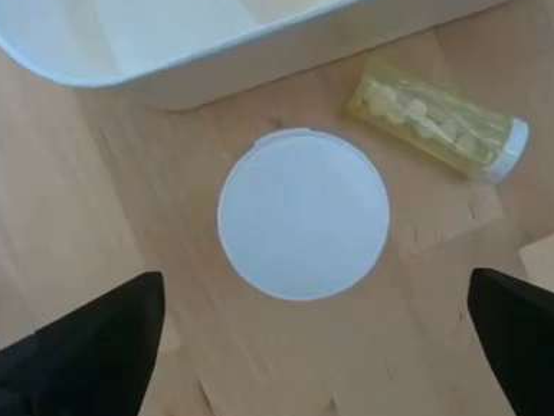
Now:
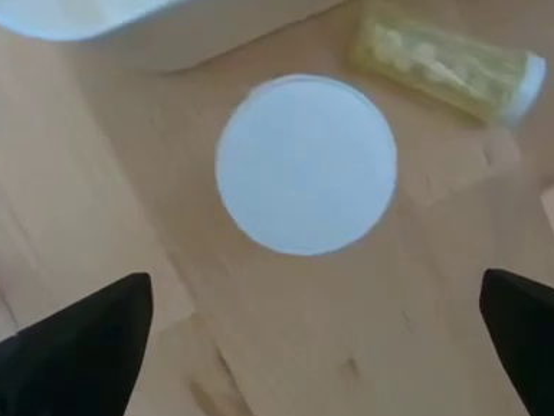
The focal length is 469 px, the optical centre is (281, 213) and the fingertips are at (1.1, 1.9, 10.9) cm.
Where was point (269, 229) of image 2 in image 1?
[266, 273]
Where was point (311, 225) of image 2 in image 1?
[306, 272]
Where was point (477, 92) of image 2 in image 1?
[463, 150]
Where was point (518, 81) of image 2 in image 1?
[503, 142]
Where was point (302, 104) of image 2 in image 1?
[303, 157]
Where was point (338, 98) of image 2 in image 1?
[336, 153]
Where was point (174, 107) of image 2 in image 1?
[176, 144]
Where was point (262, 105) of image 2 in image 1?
[265, 158]
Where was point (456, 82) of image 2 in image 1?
[445, 139]
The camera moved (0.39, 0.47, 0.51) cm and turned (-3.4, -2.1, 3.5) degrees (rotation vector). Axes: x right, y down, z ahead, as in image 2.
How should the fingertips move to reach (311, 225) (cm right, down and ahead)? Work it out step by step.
Same point in image 1: (306, 272)
Lens distortion: small
Without the rotation = (306, 272) rotated by (3.4, 2.1, -3.5) degrees = (326, 242)
Disparity in y = 242 - 225 = 17 px
Pixels from centre = 242 - 213 = 29 px
Depth = (focal length * move down - pixels from centre * move ahead) / disparity = (469 * 0.47 - 29 * 0.51) / 17 = (220.43 - 14.79) / 17 = 205.64 / 17 = 12.1 cm
Right of the camera = (x - centre x) * depth / focal length = (311 - 281) * 12.1 / 469 = 0.8 cm
Down from the camera = (y - centre y) * depth / focal length = (225 - 213) * 12.1 / 469 = 0.3 cm
Offset = (right, down, depth) - fingertips = (0.8, 0.3, 12.1) - (1.1, 1.9, 10.9) = (-0.3, -1.6, 1.2) cm
Between the fingers? no
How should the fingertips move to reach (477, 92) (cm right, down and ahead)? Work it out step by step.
Same point in image 1: (463, 150)
Lens distortion: small
Without the rotation = (463, 150) rotated by (3.4, 2.1, -3.5) degrees = (480, 108)
Disparity in y = 108 - 92 = 16 px
Pixels from centre = 108 - 213 = -105 px
Depth = (focal length * move down - pixels from centre * move ahead) / disparity = (469 * 0.47 - (-105) * 0.51) / 16 = (220.43 - (-53.55)) / 16 = 273.98 / 16 = 17.1 cm
Right of the camera = (x - centre x) * depth / focal length = (477 - 281) * 17.1 / 469 = 7.1 cm
Down from the camera = (y - centre y) * depth / focal length = (92 - 213) * 17.1 / 469 = -4.4 cm
Offset = (right, down, depth) - fingertips = (7.1, -4.4, 17.1) - (1.1, 1.9, 10.9) = (6.0, -6.3, 6.2) cm
Between the fingers? no
